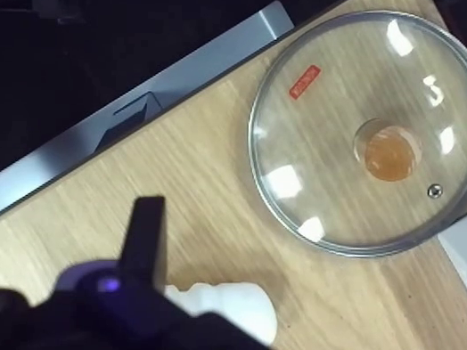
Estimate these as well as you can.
Q: Where along the depth axis is the lid, counting from the camera?
A: 18.4 inches
Q: Teleop here, how wide is the lid so I can set the jaws?
A: 7.0 inches
